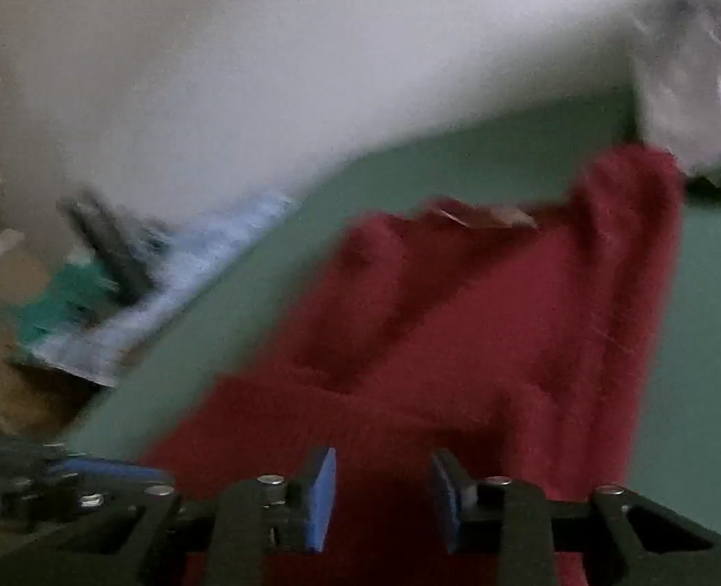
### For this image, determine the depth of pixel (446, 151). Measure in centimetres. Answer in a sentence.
The distance between the camera and pixel (446, 151) comes out to 61.6 centimetres.

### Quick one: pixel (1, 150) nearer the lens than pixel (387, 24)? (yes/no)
No

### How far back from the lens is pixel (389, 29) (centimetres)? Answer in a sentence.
Seen from the camera, pixel (389, 29) lies at a depth of 67.2 centimetres.

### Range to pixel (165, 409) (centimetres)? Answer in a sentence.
The range from the camera to pixel (165, 409) is 37.6 centimetres.

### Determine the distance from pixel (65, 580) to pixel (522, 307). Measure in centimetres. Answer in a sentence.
distance from pixel (65, 580) to pixel (522, 307) is roughly 23.0 centimetres

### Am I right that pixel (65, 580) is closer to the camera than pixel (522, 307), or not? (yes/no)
Yes

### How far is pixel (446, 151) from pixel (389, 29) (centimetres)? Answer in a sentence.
The distance separating pixel (446, 151) and pixel (389, 29) is roughly 23.0 centimetres.

